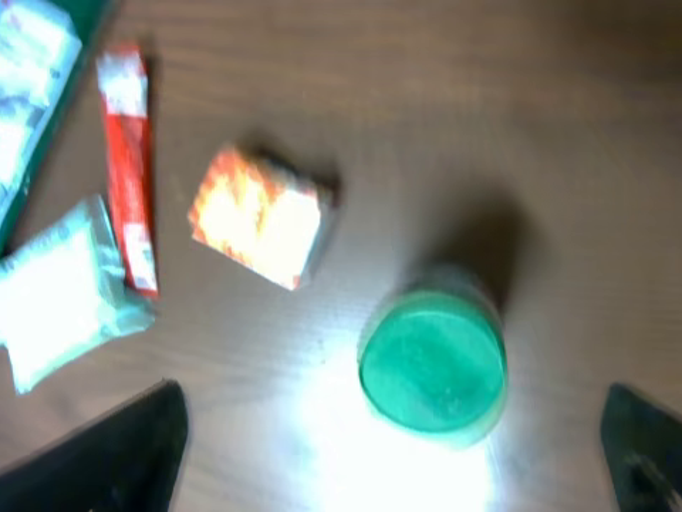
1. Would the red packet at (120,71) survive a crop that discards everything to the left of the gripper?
No.
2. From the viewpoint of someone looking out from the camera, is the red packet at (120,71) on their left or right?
Left.
